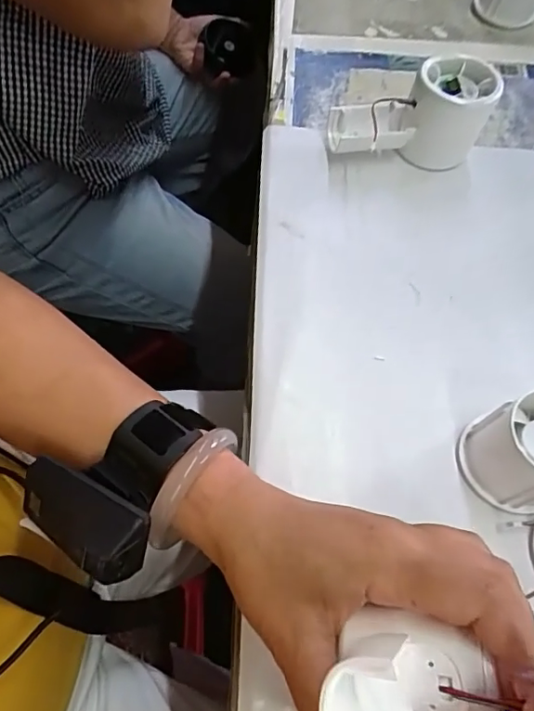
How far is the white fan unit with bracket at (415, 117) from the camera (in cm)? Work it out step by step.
Edges: (329, 113), (493, 113)
Real span ≈ 12.1 cm
Apparent span = 493 - 329 = 164 px
Focal length ≈ 520 px
Distance = focal length · real span / apparent span = 520 · 12.1 / 164 = 38.4 cm
